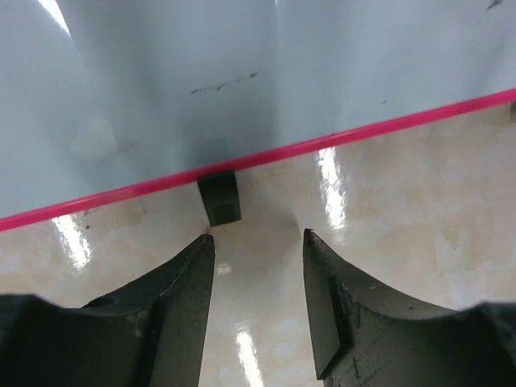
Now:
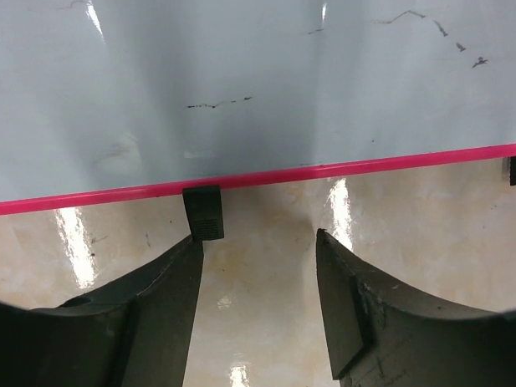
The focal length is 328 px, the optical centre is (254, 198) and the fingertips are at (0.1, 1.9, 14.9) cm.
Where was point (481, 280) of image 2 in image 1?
[483, 217]
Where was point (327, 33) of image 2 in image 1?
out of view
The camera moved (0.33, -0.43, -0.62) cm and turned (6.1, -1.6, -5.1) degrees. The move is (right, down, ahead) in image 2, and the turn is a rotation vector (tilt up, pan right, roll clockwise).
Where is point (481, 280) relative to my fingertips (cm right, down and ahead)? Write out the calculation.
Match in image 1: (483, 217)
Lens distortion: small
Corrected for the turn = (483, 217) rotated by (-6.1, 1.6, 5.1) degrees = (496, 275)
Parallax in x = 496 - 481 = 15 px
Pixels from centre = 496 - 254 = 242 px
Depth = (focal length * move right - pixels from centre * move ahead) / parallax = (328 * 0.33 - 242 * (-0.62)) / 15 = (108.24 - (-150.04)) / 15 = 258.28 / 15 = 17.2 cm
Right of the camera: about 12.1 cm
Down from the camera: about 4.4 cm
From the fingertips = (right, down, depth) - fingertips = (12.1, 4.4, 17.2) - (0.1, 1.9, 14.9) = (12.0, 2.5, 2.3) cm
Would closing now pinch that exact spot? no
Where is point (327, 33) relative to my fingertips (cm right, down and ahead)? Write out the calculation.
Match in image 1: out of view, so can't triangulate
Depth by eye: about 13.6 cm
Right of the camera = (x - centre x) * depth / focal length = (327 - 254) * 13.6 / 328 = 3.0 cm
Down from the camera = (y - centre y) * depth / focal length = (33 - 198) * 13.6 / 328 = -6.8 cm
From the fingertips = (right, down, depth) - fingertips = (3.0, -6.8, 13.6) - (0.1, 1.9, 14.9) = (2.9, -8.7, -1.3) cm
Would closing now pinch that exact spot? no
